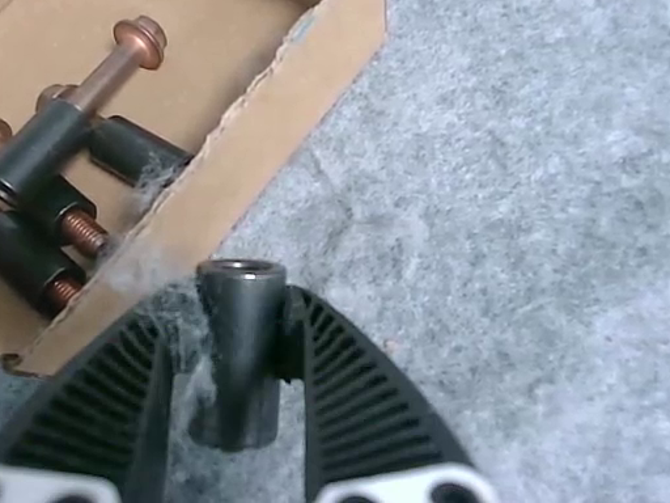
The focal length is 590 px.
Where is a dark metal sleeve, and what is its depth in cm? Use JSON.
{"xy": [241, 292], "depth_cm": 11.5}
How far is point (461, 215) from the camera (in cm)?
17.8
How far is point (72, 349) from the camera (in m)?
0.153
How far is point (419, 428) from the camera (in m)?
0.088
